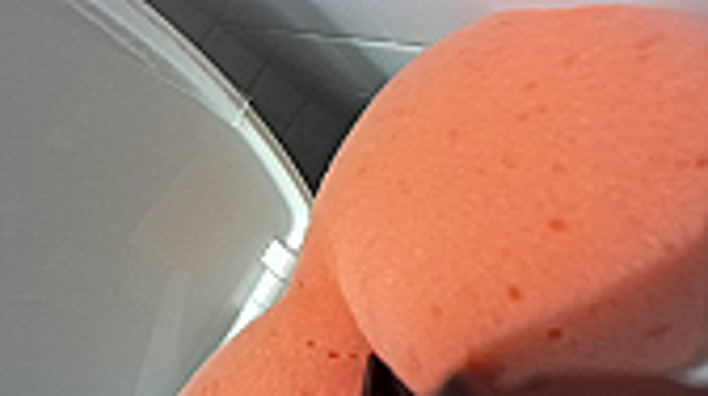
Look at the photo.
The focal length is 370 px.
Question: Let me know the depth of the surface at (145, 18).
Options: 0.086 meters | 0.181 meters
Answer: 0.181 meters

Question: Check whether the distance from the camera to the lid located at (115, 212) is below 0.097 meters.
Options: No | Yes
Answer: No

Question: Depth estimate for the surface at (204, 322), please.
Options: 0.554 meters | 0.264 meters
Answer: 0.264 meters

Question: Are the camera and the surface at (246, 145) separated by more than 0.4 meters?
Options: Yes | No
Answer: No

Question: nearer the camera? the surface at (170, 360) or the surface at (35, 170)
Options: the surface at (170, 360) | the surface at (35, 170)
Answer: the surface at (35, 170)

